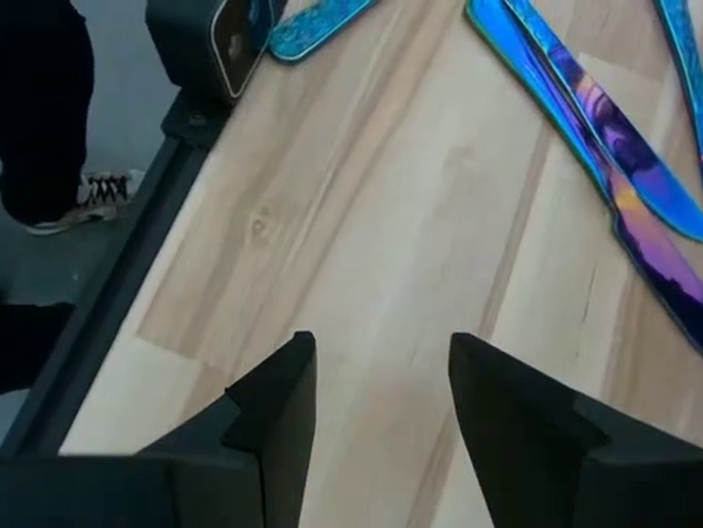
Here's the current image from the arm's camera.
| distant one of the surface at (525,462), the surface at (347,50) | The surface at (347,50) |
| farther from viewpoint the surface at (580,228) vs the surface at (192,373) | The surface at (580,228) |
| depth to the surface at (317,443) | 18 centimeters |
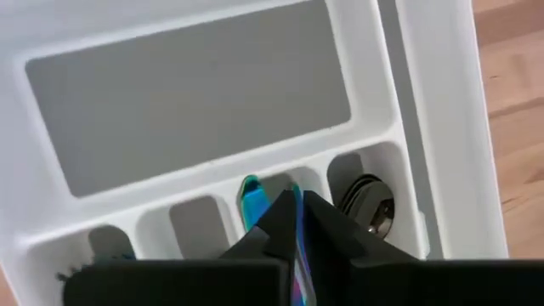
| distant one of the surface at (473,246), the surface at (181,82) | The surface at (473,246) |
| farther from viewpoint the surface at (178,153) vs the surface at (515,78) | The surface at (515,78) |
| depth to the surface at (308,127) | 21 centimeters |
